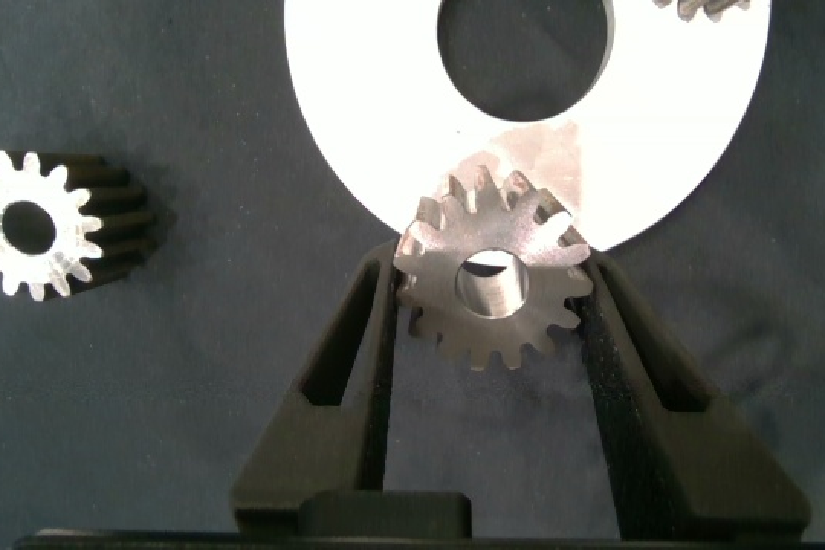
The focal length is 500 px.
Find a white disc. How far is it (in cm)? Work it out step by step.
Pixel: (621, 153)
Opposite edges: (309, 125), (737, 125)
Apparent size = 737 - 309 = 428 px
Physical size: about 12.9 cm
Depth = focal length * physical size / apparent size = 500 * 12.9 / 428 = 15.1 cm
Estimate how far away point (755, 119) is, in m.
0.152
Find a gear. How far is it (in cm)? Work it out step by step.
Pixel: (26, 223)
Opposite edges: (49, 284), (55, 154)
Apparent size = sqrt((55 - 49)^2 + (284 - 154)^2) = 130 px
Physical size: about 3.7 cm
Depth = focal length * physical size / apparent size = 500 * 3.7 / 130 = 14.2 cm
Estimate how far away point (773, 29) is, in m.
0.147
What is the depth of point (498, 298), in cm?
11.3
